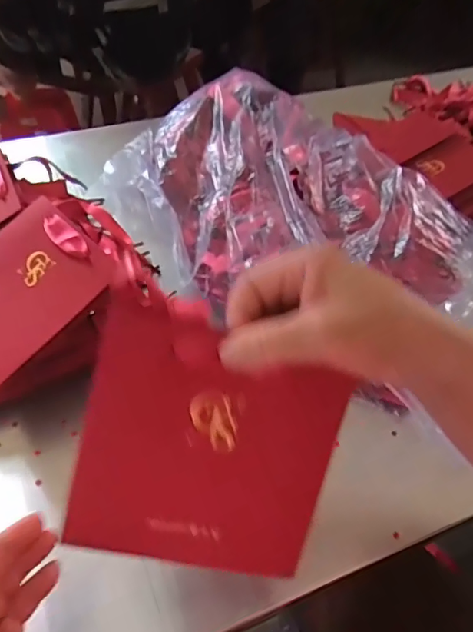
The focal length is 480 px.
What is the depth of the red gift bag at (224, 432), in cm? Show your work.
Edge pixels: (153, 285), (100, 550)
Real size ≈ 14.9 cm
Size in the image = √((153 - 100)² + (550 - 285)²) = 270 px
Depth = focal length · real size / size in the image = 480 · 14.9 / 270 = 26.5 cm
